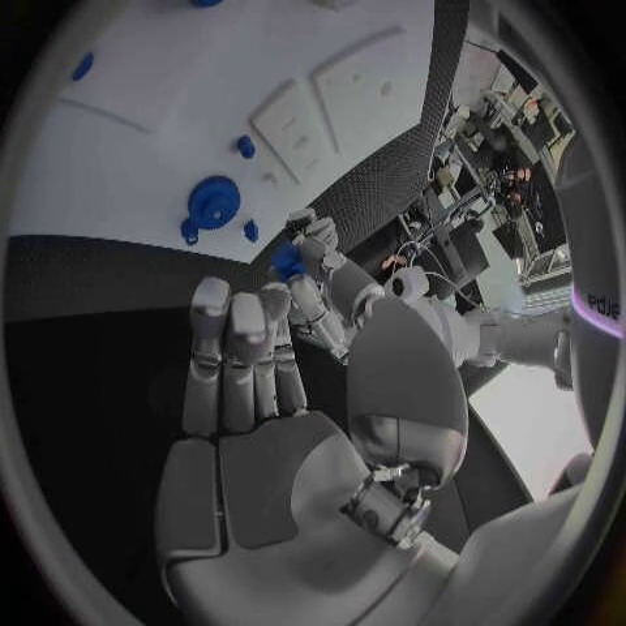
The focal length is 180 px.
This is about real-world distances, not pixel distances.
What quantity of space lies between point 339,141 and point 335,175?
0.060 metres

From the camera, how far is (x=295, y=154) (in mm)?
171

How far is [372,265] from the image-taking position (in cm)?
128.9

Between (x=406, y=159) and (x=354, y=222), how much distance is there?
0.187 metres

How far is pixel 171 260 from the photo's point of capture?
203 mm

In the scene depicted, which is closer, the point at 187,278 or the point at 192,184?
the point at 192,184

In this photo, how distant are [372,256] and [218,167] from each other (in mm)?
1259

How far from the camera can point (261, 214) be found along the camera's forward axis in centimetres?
24.0

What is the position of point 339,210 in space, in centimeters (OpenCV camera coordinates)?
(6.9, -17.5, 35.1)

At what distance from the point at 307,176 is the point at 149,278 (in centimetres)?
25.8

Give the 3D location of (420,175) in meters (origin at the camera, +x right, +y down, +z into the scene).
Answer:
(0.299, -0.292, 0.356)

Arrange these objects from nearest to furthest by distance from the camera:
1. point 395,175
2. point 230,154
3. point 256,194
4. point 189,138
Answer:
point 189,138, point 230,154, point 256,194, point 395,175

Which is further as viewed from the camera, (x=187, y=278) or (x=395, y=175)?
(x=395, y=175)

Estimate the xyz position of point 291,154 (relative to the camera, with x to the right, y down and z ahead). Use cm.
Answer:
(-1.8, -14.3, 16.9)

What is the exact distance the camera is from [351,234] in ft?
1.639

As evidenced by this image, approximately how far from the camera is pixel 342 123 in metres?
0.160

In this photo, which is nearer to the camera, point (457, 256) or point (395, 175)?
point (395, 175)

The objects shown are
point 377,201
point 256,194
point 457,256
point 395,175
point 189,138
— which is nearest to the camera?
point 189,138

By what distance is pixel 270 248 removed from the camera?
338mm

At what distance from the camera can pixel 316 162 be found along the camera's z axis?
0.199m

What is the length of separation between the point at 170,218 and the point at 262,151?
0.386 feet

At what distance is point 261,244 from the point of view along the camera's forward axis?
30.7 centimetres

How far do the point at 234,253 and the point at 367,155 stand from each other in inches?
10.20
